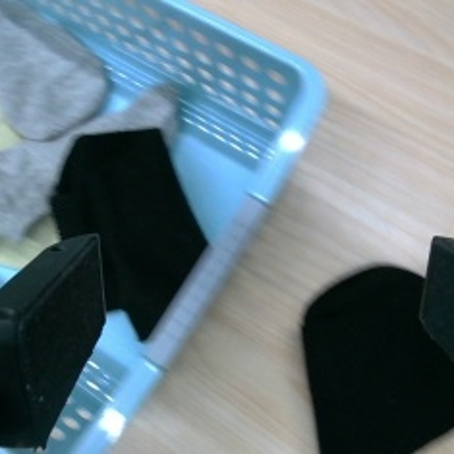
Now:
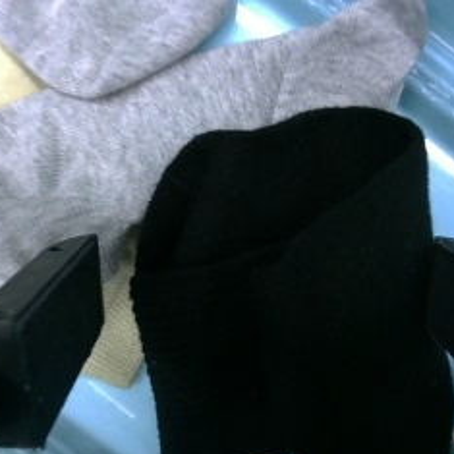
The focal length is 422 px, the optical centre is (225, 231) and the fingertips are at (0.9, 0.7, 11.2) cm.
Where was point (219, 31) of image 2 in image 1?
[100, 110]
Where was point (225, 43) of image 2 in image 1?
[103, 114]
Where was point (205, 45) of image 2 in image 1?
[95, 115]
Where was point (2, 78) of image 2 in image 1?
[7, 138]
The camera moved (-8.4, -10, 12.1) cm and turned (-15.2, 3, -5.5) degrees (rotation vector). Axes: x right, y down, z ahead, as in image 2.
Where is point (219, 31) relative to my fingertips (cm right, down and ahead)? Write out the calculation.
Match in image 1: (100, 110)
Lens distortion: small
Without the rotation = (100, 110) rotated by (15.2, -3, 5.5) degrees = (77, -43)
Disparity in x = 77 − 219 = -142 px
Pixels from centre = 77 − 225 = -148 px
Depth = (focal length × move right − pixels from centre × move ahead) / disparity = (422 × (-8.4) − (-148) × 12.1) / (-142) = (-3544.8 − (-1790.8)) / (-142) = -1754 / (-142) = 12.4 cm
Right of the camera = (x − centre x) × depth / focal length = (219 − 225) × 12.4 / 422 = -0.2 cm
Down from the camera = (y − centre y) × depth / focal length = (31 − 231) × 12.4 / 422 = -5.9 cm
From the fingertips = (right, down, depth) − fingertips = (-0.2, -5.9, 12.4) − (0.9, 0.7, 11.2) = (-1.1, -6.6, 1.2) cm
Between the fingers? no
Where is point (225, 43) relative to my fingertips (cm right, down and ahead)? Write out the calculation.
Match in image 1: (103, 114)
Lens distortion: small
Without the rotation = (103, 114) rotated by (15.2, -3, 5.5) degrees = (81, -38)
Disparity in x = 81 − 225 = -144 px
Pixels from centre = 81 − 225 = -144 px
Depth = (focal length × move right − pixels from centre × move ahead) / disparity = (422 × (-8.4) − (-144) × 12.1) / (-144) = (-3544.8 − (-1742.4)) / (-144) = -1802.4 / (-144) = 12.5 cm
Right of the camera = (x − centre x) × depth / focal length = (225 − 225) × 12.5 / 422 = 0.0 cm
Down from the camera = (y − centre y) × depth / focal length = (43 − 231) × 12.5 / 422 = -5.6 cm
From the fingertips = (right, down, depth) − fingertips = (0.0, -5.6, 12.5) − (0.9, 0.7, 11.2) = (-0.9, -6.3, 1.3) cm
Between the fingers? no
